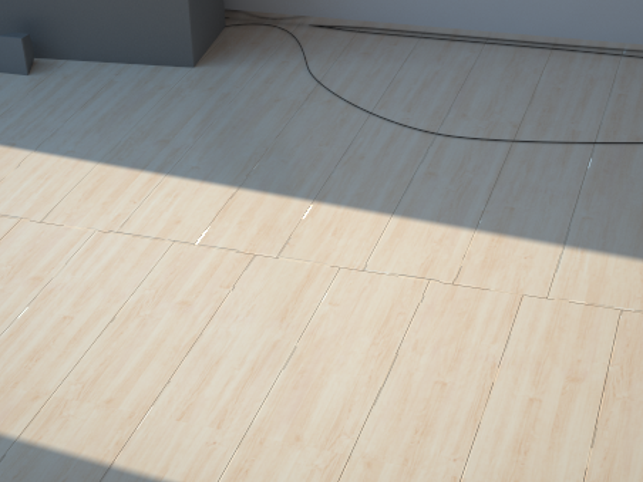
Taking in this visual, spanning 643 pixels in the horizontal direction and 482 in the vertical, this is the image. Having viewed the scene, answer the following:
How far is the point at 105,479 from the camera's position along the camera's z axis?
9.16ft

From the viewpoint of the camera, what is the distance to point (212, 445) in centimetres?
287

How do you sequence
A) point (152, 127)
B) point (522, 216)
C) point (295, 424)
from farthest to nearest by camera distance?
point (152, 127) → point (522, 216) → point (295, 424)

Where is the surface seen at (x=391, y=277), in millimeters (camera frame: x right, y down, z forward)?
(189, 98, 3407)

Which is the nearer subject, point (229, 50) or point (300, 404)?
point (300, 404)

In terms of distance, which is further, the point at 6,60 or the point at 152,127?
the point at 6,60

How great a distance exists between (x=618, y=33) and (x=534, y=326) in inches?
68.3

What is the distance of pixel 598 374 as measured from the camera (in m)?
3.03

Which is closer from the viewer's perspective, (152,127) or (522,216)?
(522,216)

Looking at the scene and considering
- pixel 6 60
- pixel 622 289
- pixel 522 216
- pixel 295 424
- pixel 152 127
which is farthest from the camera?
pixel 6 60

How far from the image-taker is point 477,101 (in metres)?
4.29

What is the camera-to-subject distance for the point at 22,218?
3.76 metres

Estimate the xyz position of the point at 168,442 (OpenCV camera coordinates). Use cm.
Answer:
(-35, 46, 288)

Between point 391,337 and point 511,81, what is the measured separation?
5.06 feet

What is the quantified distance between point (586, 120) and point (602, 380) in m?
1.36

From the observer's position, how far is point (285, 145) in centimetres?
408

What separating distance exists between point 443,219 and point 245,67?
1287mm

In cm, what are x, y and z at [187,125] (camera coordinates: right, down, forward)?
(-45, -39, 423)

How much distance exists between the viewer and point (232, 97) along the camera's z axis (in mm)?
4401

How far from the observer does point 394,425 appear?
114 inches

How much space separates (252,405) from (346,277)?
22.3 inches

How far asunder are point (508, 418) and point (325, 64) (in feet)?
6.68

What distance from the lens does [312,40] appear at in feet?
15.7
